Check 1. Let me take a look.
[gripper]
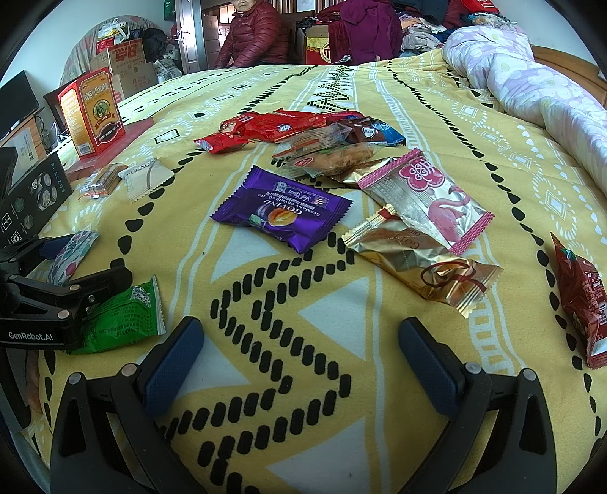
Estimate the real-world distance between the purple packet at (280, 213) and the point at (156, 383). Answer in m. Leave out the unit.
0.108
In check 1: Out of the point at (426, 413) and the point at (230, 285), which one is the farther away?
point at (230, 285)
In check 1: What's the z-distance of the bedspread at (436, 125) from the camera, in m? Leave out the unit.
0.272
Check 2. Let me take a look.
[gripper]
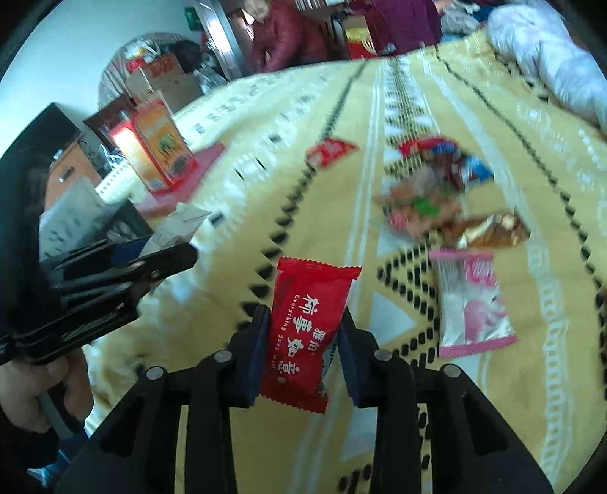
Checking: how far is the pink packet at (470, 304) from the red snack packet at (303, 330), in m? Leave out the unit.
0.119
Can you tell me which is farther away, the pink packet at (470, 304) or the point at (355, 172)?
point at (355, 172)
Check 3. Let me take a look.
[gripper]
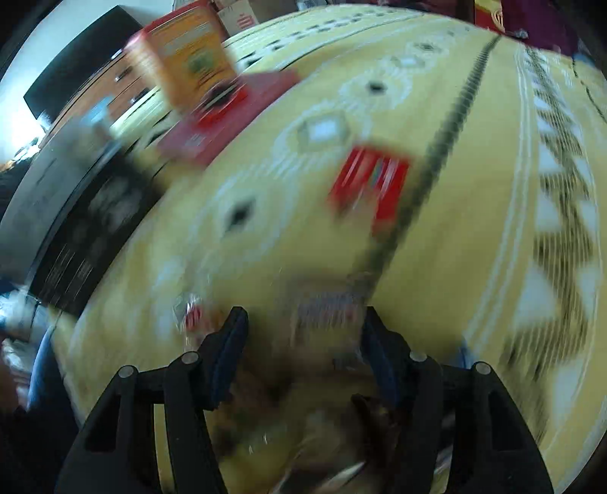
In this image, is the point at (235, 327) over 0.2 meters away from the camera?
no
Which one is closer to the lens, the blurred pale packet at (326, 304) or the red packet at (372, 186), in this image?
blurred pale packet
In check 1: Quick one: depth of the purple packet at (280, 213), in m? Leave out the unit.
0.134
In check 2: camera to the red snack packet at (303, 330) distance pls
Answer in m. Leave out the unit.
0.096
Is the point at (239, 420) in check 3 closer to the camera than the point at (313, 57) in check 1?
yes
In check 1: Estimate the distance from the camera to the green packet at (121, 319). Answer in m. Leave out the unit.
0.089
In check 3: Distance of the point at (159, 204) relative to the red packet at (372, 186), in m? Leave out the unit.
0.189
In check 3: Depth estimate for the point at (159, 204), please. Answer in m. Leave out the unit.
0.190
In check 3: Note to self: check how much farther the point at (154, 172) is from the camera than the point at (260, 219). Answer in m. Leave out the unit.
0.080
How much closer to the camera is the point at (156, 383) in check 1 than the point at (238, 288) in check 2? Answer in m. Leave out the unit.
0.136
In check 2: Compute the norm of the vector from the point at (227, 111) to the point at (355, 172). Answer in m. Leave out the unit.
0.554
